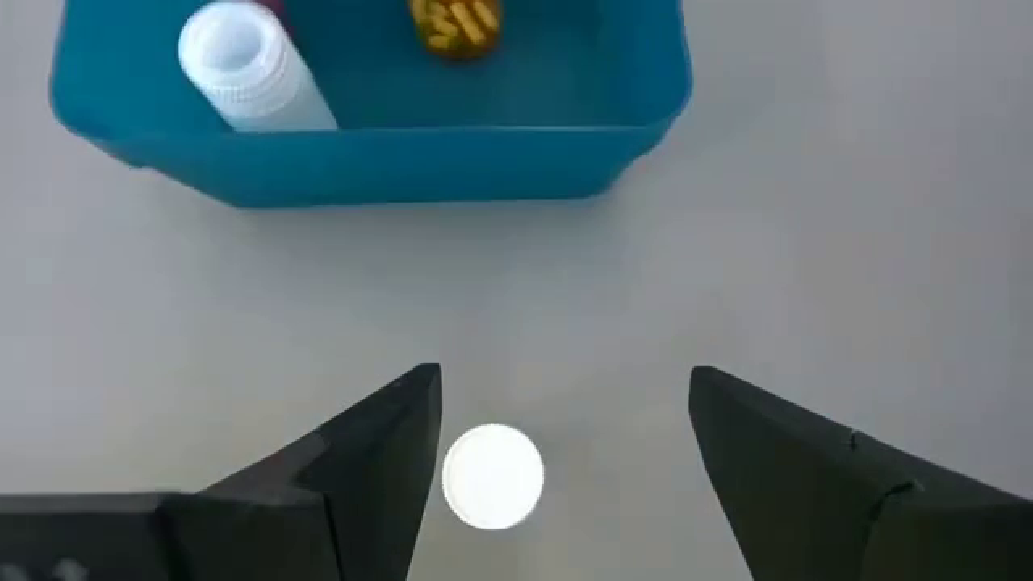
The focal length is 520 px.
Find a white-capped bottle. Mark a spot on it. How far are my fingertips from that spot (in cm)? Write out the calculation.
Where the fingertips would meet: at (569, 386), depth ≈ 11.0 cm
White-capped bottle: at (246, 66), depth ≈ 15.0 cm
Ahead = object depth − fingertip depth = 15.0 − 11.0 = 4.0 cm
Right of the fingertips ≈ -9.0 cm
Down from the fingertips ≈ -8.5 cm
Straight-line distance = √(ahead² + right² + down²) = √(4.0² + (-9.0)² + (-8.5)²) = 13.0 cm
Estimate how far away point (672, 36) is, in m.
0.157
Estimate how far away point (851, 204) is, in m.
0.217
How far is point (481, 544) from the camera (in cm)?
18.3
